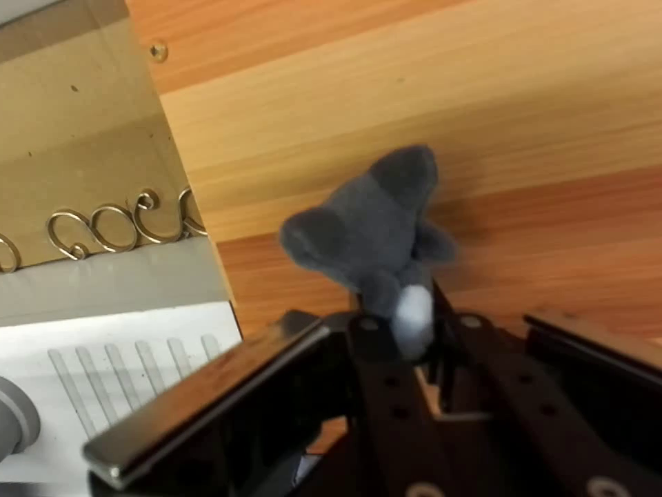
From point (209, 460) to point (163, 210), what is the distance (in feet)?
0.869

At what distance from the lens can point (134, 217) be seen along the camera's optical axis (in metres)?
0.330

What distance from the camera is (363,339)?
12.1 cm

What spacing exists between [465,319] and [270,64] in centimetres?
10.9

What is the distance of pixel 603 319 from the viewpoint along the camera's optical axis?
19.0 cm

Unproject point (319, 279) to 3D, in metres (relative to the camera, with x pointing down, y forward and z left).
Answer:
(0.013, 0.206, 0.005)

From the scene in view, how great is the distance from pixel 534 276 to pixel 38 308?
260mm

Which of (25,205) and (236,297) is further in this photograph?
(25,205)

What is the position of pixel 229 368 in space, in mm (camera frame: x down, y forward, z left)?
(26, 107, 22)

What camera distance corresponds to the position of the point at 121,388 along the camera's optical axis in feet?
0.855

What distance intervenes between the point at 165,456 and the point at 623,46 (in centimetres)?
16.4

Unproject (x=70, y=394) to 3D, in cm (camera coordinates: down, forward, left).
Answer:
(8.0, 27.2, 14.2)

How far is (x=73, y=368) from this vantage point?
10.37 inches

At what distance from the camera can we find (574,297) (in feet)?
0.619

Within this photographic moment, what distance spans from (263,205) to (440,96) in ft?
0.253

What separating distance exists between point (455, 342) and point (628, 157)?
0.309 ft

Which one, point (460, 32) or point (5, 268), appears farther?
point (5, 268)

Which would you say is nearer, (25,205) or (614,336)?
(614,336)

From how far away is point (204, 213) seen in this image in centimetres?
20.5

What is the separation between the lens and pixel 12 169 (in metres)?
0.331

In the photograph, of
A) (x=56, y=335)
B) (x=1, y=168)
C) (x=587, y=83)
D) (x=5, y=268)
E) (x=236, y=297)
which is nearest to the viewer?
(x=587, y=83)

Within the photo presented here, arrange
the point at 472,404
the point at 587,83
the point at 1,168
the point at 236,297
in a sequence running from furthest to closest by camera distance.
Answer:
1. the point at 1,168
2. the point at 236,297
3. the point at 587,83
4. the point at 472,404

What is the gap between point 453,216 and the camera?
0.607 feet
